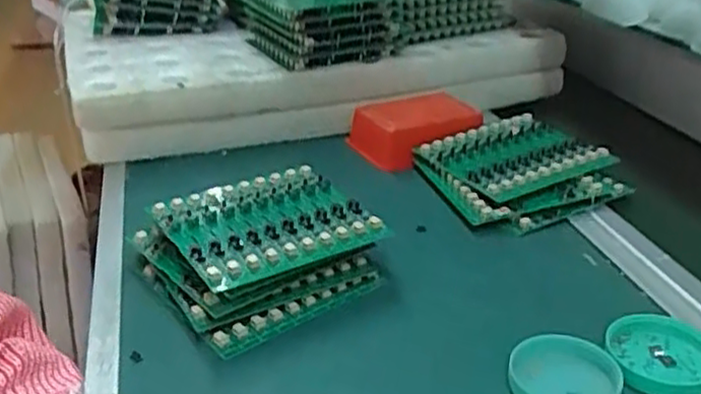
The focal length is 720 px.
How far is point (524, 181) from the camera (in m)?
0.657
